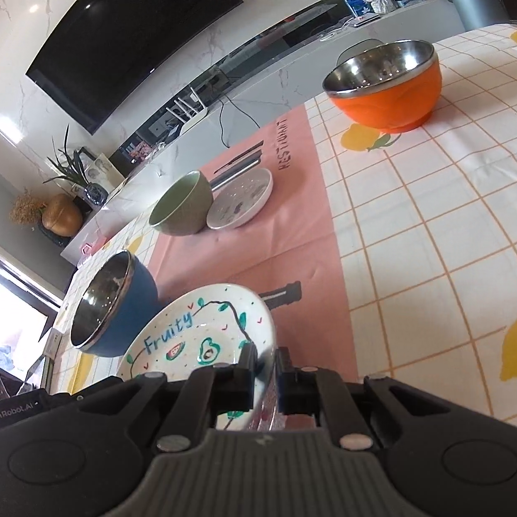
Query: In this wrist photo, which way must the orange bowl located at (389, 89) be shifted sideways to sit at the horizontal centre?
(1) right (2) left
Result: (2)
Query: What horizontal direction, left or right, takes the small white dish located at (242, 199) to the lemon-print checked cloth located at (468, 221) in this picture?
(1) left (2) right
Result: (2)
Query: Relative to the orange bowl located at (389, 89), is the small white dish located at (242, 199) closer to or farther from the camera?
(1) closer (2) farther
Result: (2)
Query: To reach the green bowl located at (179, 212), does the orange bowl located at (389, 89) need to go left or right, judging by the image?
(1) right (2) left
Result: (2)
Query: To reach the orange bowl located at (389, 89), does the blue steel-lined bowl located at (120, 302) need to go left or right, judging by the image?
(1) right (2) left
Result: (1)
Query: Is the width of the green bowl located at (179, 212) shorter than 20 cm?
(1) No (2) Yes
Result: (2)
